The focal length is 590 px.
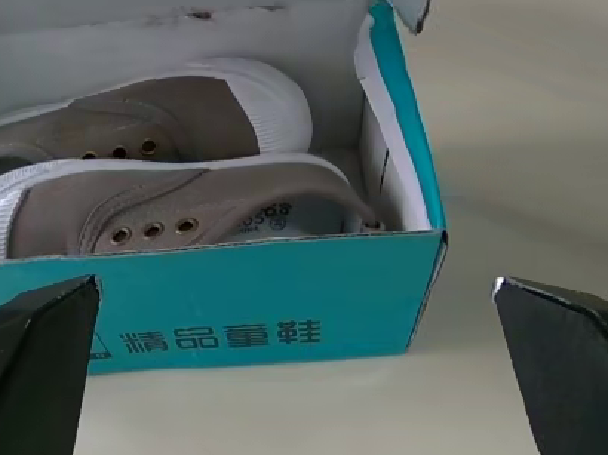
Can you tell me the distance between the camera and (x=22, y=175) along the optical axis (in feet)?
0.721

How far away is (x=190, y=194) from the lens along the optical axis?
0.725 ft

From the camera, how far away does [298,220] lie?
0.228 meters

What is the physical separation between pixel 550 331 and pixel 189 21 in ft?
0.734

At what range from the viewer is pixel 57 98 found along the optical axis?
0.280 metres

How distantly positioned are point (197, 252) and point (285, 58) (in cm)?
13.6

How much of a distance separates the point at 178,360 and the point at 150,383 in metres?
0.017

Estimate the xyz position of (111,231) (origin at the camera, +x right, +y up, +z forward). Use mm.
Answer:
(-73, -2, 216)

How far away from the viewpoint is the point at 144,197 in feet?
0.725

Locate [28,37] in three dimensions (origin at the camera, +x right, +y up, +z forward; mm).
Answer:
(-125, 86, 259)

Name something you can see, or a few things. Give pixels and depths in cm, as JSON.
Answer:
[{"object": "shoes", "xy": [160, 186], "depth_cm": 22.3}]

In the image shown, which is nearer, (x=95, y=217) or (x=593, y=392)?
(x=593, y=392)

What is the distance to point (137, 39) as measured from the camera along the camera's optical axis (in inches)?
10.49

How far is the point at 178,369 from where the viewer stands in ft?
0.803

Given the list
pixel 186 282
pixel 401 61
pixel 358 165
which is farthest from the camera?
pixel 358 165

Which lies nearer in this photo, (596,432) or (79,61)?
(596,432)

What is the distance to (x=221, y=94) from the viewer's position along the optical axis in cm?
26.0

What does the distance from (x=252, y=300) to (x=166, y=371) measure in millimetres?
67
